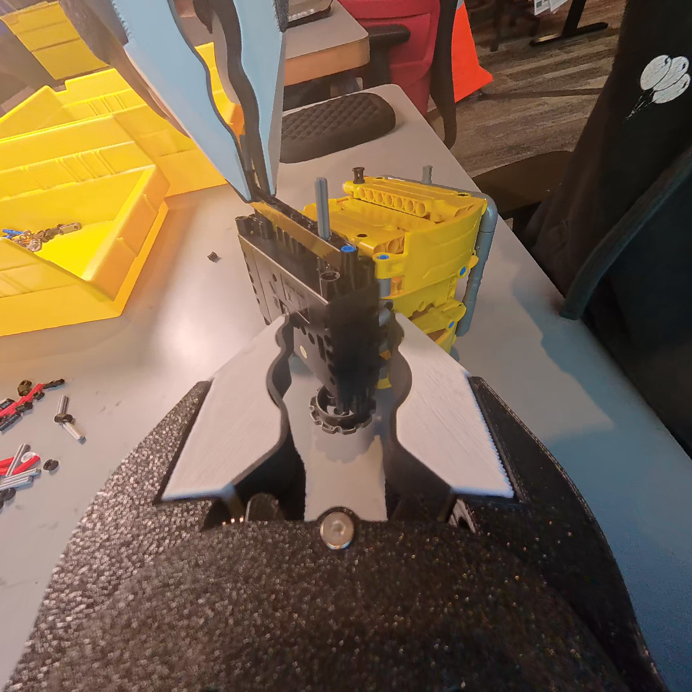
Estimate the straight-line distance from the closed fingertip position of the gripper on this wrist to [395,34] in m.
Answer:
0.90

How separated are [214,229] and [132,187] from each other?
0.13m

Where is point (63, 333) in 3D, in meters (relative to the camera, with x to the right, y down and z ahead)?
(-0.283, -0.013, 0.291)

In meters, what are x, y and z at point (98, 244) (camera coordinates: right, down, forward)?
(-0.313, -0.129, 0.367)

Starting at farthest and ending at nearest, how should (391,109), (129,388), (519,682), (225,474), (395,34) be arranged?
(395,34), (391,109), (129,388), (225,474), (519,682)

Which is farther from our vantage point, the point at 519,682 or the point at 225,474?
the point at 225,474

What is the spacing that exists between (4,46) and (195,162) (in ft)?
2.16

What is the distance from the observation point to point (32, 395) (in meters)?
0.25

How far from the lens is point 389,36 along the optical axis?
68.4 cm

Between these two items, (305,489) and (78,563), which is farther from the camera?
(305,489)

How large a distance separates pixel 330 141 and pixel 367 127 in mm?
54

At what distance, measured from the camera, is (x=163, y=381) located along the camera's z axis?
0.784 ft

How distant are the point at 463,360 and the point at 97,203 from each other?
0.48 metres

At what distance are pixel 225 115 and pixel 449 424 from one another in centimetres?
51.2

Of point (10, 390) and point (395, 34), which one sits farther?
point (395, 34)

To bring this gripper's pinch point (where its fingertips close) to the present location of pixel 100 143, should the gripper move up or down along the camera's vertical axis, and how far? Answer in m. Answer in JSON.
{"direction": "up", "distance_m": 0.215}

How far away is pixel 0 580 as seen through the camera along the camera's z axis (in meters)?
0.18

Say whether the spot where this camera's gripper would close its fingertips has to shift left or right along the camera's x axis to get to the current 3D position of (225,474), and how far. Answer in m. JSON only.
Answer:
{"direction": "left", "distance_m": 0.027}

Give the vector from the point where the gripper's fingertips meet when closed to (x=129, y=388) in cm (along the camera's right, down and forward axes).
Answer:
(-18.0, 5.0, 8.8)

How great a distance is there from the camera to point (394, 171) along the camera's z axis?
353 millimetres

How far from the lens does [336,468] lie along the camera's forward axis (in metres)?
0.18

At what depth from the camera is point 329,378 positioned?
13.3cm

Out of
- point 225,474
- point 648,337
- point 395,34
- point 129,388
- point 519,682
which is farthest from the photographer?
point 395,34

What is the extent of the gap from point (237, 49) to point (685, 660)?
313 mm

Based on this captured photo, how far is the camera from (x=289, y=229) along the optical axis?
129 mm

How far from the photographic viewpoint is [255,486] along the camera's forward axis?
0.214 feet

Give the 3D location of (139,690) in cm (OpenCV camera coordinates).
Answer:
(-2.6, 4.3, 3.6)
